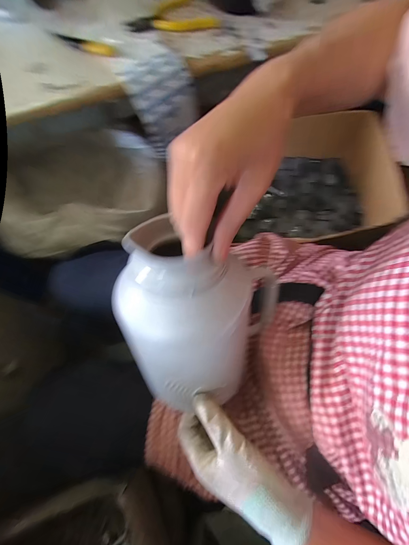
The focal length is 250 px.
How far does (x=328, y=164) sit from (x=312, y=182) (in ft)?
0.279

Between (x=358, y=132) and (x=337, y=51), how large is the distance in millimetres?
531

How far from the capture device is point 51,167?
0.644 meters

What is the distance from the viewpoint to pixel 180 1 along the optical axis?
54.3 cm

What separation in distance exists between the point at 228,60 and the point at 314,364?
0.522 m

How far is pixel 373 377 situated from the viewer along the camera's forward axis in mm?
204

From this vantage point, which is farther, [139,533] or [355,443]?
[139,533]

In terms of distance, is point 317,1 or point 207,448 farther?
point 317,1

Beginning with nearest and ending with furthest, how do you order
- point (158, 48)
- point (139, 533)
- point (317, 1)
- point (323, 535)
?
point (323, 535) → point (139, 533) → point (158, 48) → point (317, 1)

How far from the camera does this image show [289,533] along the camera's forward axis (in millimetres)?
226

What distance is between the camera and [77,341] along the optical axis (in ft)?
2.044

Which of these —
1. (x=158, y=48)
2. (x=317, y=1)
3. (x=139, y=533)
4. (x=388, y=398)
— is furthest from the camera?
(x=317, y=1)

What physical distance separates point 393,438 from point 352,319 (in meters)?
0.091

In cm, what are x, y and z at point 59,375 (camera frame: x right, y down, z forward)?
(-32.4, 23.1, 56.8)

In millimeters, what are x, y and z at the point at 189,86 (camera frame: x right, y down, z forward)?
(-27, -339, 461)

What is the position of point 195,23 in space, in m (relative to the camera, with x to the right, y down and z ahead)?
(-0.018, -0.491, 0.500)

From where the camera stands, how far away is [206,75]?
1.509 feet

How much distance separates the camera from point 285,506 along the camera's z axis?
234mm

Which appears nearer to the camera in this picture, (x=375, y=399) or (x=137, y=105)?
(x=375, y=399)

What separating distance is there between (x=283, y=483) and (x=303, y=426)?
0.196 ft

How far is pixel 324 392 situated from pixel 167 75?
538 millimetres

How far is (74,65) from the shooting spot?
460 millimetres

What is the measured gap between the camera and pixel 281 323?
13.00 inches
